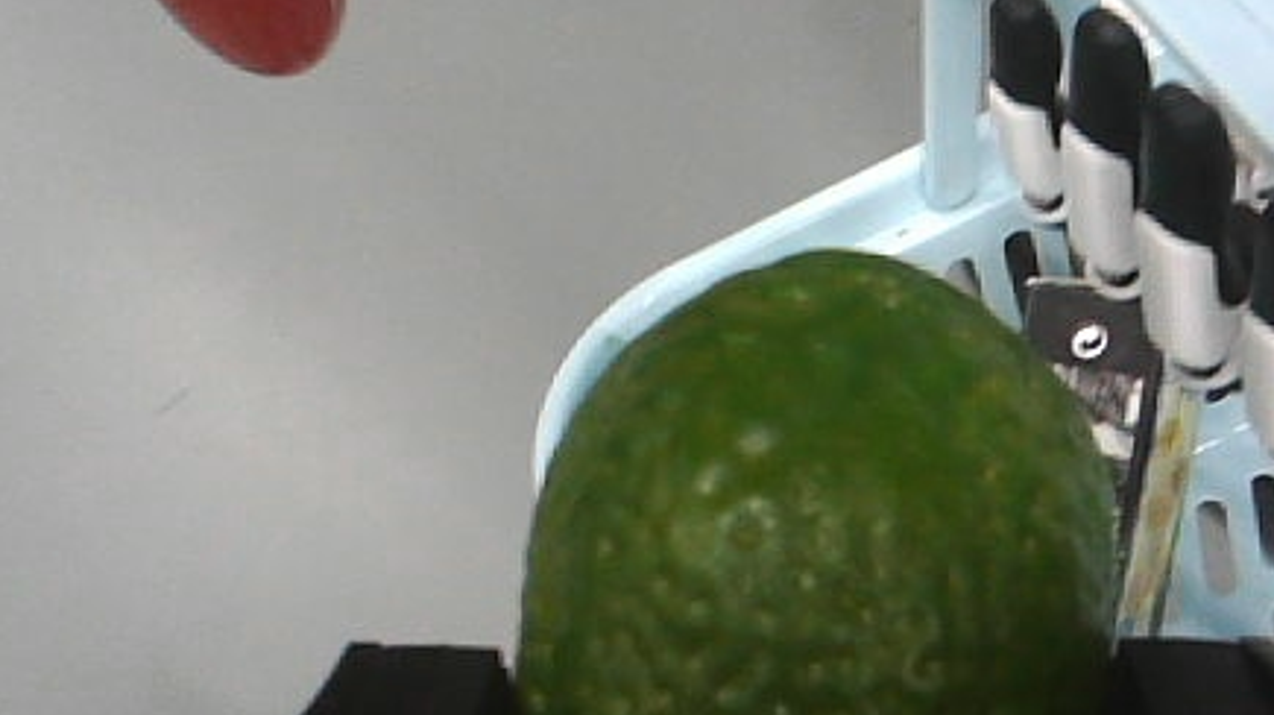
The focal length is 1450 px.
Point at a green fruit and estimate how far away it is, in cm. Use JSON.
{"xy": [812, 643], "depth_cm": 10.0}
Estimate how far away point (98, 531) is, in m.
1.079
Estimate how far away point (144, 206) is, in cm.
116.9
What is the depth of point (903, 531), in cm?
10.2
